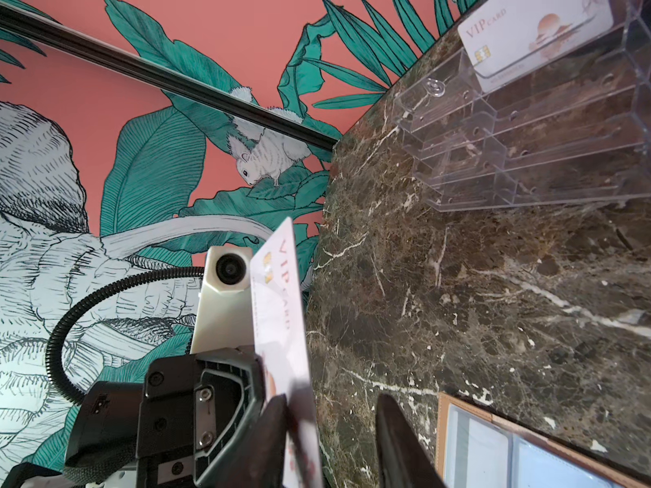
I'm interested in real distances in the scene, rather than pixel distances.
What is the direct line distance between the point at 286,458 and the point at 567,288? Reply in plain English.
approx 9.4 in
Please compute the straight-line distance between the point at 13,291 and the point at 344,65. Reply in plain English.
32.0 in
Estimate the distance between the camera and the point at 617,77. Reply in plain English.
6.6 in from the camera.
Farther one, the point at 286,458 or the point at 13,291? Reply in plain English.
That's the point at 13,291.
